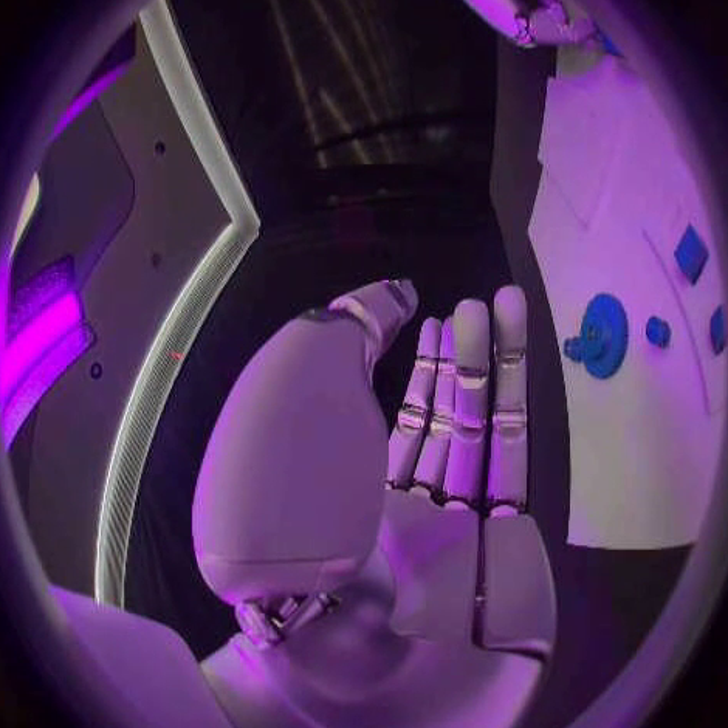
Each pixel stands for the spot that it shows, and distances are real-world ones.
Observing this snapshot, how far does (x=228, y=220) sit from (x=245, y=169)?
0.38m

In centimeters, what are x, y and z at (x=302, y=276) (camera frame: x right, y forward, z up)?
(-33.1, 106.7, 38.0)

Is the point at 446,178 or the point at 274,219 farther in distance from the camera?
the point at 274,219

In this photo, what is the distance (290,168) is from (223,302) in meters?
0.91

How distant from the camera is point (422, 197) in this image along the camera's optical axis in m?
1.17

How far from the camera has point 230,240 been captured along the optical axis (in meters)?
1.24

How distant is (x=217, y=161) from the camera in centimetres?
97.7

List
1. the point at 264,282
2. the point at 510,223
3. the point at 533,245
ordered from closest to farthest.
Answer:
the point at 533,245, the point at 510,223, the point at 264,282

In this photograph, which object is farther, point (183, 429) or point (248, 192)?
point (248, 192)

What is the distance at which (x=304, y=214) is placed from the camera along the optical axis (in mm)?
1396

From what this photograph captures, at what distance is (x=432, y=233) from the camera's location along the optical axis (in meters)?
1.01

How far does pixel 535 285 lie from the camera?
0.28 metres

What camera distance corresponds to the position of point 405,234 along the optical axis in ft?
3.42

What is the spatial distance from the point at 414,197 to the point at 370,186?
29.6 cm

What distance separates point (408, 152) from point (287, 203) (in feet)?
3.11

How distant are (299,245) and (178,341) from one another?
2.961ft

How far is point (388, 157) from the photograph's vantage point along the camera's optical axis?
3.517 feet

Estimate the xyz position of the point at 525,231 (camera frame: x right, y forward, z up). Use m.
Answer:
(0.305, 0.294, 0.202)

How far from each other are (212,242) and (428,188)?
4.870ft

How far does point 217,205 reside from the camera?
43.60 inches

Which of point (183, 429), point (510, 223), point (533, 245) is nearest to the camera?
point (533, 245)

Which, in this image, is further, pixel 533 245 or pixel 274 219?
pixel 274 219

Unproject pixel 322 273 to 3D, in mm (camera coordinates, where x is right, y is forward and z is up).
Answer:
(-215, 1042, 379)
